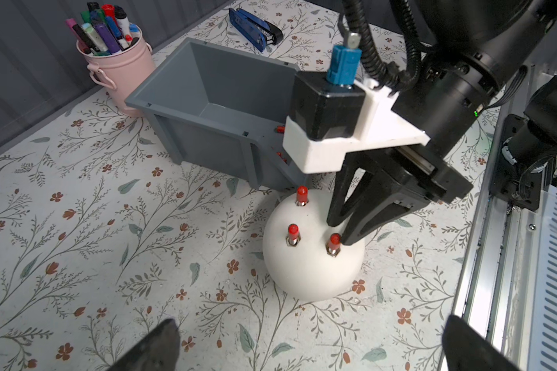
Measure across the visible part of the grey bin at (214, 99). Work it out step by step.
True size ≈ 17.6 cm
Opposite edges: (208, 167), (238, 51)
Apparent size = sqrt((238 - 208)^2 + (167 - 51)^2) = 120 px
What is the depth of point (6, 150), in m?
0.439
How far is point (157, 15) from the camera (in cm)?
58.9
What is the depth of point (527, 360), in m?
0.311
